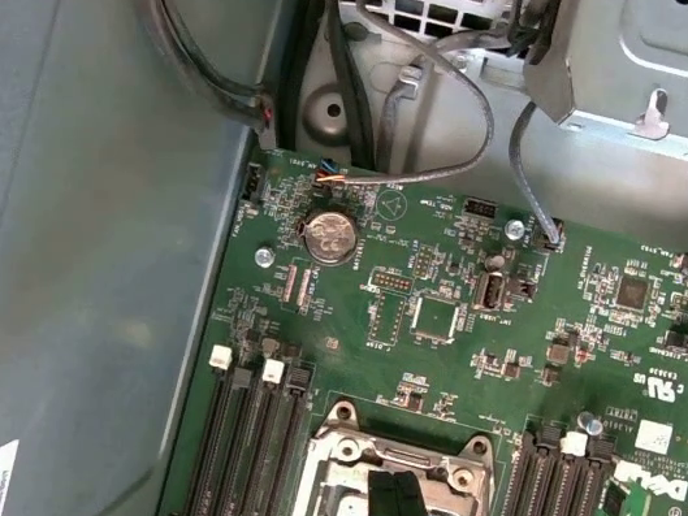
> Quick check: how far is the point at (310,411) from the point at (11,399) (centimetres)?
11.9 cm
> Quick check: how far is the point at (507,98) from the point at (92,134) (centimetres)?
17.2 cm
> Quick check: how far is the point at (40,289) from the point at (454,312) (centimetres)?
14.5 cm
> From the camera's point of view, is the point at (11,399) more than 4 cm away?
Yes
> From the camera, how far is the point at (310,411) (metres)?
0.205 m
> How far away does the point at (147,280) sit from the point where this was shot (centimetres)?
15.4 cm
